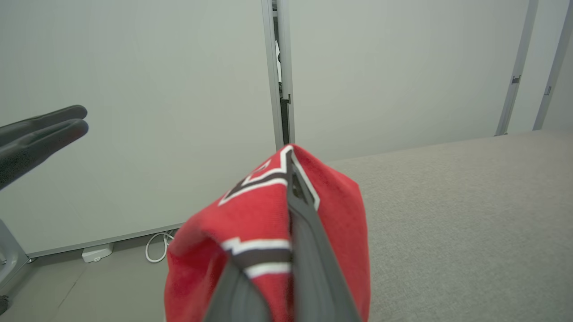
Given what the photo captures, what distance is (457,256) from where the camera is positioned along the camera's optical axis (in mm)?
260

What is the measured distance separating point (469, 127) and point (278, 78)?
36.42 inches

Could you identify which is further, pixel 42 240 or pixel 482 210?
pixel 42 240

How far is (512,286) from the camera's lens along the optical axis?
218 millimetres

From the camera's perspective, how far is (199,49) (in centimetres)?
63.3

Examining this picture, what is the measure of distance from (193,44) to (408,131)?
2.840 feet

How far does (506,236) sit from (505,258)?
4.3 cm

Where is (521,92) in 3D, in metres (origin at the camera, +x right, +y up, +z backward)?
(1.045, 0.300, -0.905)

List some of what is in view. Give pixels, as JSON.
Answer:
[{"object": "cloth", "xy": [224, 232]}]

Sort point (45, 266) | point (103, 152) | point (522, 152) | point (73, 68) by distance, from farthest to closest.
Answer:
1. point (45, 266)
2. point (103, 152)
3. point (73, 68)
4. point (522, 152)

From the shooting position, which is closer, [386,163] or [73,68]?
[386,163]

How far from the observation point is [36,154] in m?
0.145

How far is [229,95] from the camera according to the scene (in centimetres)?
70.1

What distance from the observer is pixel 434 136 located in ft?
3.159

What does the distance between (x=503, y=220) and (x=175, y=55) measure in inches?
31.81

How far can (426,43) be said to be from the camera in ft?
2.555

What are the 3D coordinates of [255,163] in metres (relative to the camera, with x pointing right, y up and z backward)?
(-0.104, -0.010, -0.808)

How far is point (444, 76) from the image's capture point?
2.789 feet
